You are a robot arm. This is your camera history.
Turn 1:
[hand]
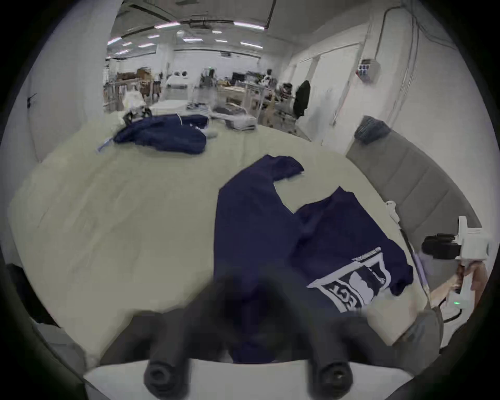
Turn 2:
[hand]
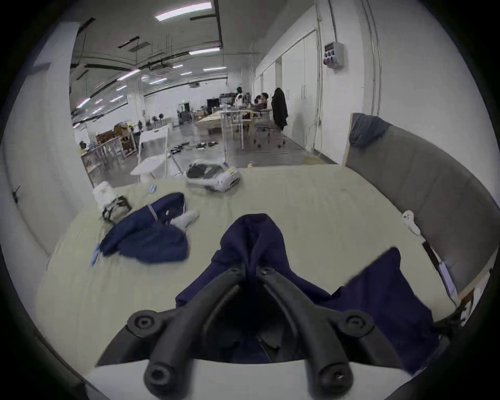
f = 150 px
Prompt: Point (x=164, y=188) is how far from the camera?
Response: The depth is 72.2cm.

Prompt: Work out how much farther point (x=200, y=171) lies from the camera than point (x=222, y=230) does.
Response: Point (x=200, y=171) is farther by 21.5cm.

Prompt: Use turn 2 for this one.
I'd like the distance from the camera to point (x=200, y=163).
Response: Depth: 70.7cm.

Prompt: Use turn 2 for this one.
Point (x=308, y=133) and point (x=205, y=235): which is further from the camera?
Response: Point (x=308, y=133) is the more distant one.

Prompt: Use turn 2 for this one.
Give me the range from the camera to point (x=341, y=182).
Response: 71.6cm from the camera.

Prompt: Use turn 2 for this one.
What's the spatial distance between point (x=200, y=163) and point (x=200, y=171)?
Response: About 4.9cm, straight-line.

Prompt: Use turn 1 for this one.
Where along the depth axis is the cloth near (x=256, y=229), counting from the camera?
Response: I'd say 27.3cm.

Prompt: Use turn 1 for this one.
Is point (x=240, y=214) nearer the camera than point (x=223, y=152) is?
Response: yes

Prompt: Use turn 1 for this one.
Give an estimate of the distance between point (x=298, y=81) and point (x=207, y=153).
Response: About 537.8cm, straight-line.

